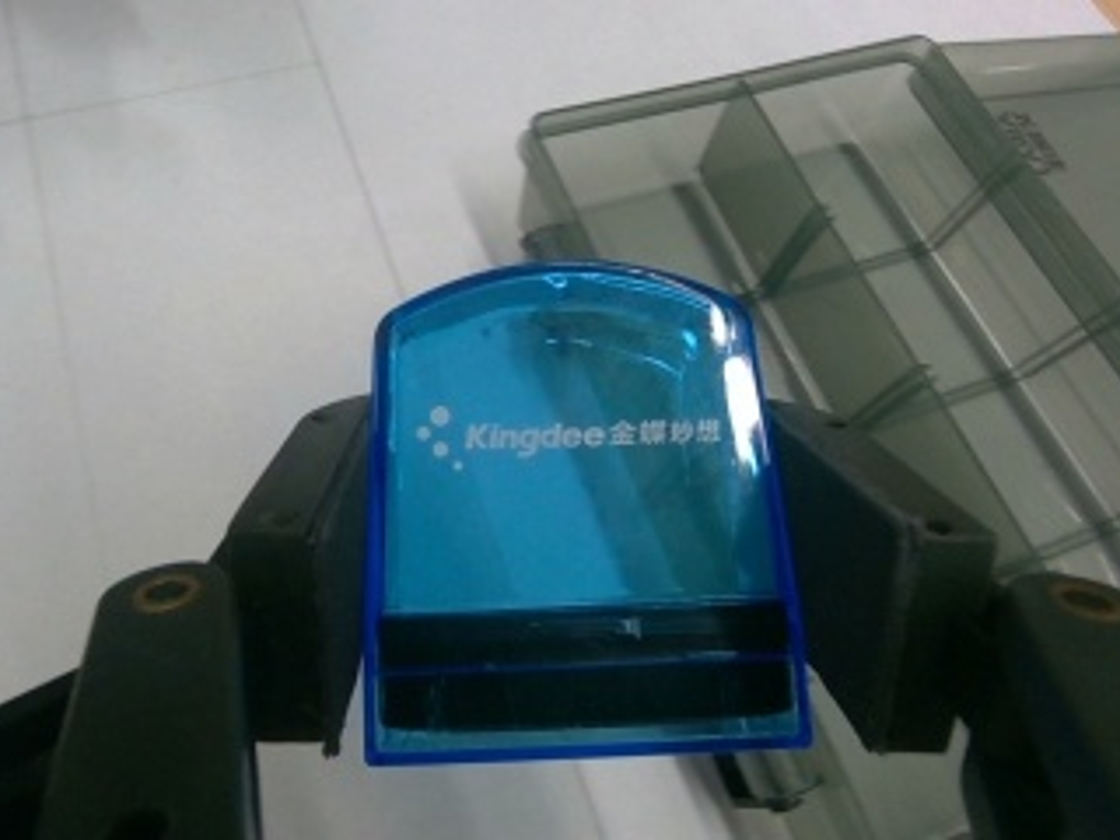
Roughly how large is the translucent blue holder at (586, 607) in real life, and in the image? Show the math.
Actual span: about 5.1 cm
Edges: (572, 263), (587, 752)
Span in pixels = sqrt((587 - 572)^2 + (752 - 263)^2) = 489 px
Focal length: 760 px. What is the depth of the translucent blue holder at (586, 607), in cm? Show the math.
Depth = focal length * actual span / span in pixels = 760 * 5.1 / 489 = 7.9 cm
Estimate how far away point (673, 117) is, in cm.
21.3
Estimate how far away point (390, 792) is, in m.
0.170
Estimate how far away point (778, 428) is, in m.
0.088
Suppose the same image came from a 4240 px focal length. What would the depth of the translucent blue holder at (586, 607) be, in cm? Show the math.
Depth = focal length * actual span / span in pixels = 4240 * 5.1 / 489 = 44.2 cm
